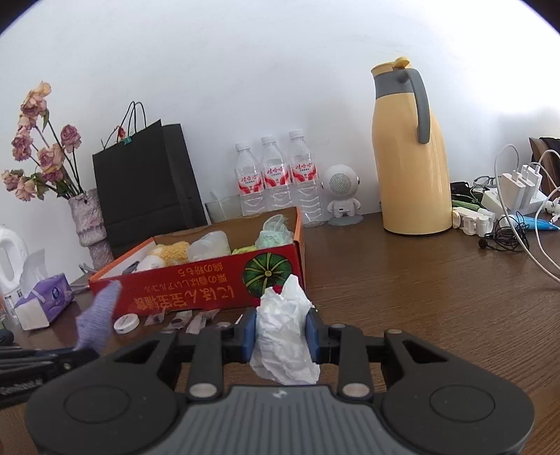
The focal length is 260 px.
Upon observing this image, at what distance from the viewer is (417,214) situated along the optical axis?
395 millimetres

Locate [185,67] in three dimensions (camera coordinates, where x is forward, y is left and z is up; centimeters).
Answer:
(52.5, 25.1, 48.8)

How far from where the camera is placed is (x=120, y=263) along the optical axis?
1.351 ft

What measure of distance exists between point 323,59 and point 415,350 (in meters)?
0.663

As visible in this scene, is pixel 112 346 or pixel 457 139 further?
pixel 457 139

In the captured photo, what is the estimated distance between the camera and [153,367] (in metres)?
0.062

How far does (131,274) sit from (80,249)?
664 mm

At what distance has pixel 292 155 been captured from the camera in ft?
1.839

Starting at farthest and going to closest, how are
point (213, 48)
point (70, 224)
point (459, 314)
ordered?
point (70, 224) → point (213, 48) → point (459, 314)

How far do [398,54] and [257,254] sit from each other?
0.635 metres

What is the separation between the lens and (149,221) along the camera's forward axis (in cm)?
55.9

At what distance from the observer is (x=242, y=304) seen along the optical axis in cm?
31.2

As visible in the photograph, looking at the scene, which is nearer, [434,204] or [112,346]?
[112,346]

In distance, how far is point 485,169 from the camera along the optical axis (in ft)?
1.792

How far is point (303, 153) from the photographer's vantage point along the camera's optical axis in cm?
55.4

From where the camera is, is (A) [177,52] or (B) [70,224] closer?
(A) [177,52]

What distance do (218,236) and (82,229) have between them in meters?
0.467

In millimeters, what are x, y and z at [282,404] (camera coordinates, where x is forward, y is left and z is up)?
(52, 0, -34)

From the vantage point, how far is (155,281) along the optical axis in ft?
1.009

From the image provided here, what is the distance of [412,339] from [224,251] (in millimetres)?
385

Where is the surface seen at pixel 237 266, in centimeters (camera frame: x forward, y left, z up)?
(29.2, 4.9, -1.6)

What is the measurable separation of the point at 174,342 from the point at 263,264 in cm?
20.9

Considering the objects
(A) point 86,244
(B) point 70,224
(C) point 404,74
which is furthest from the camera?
(B) point 70,224
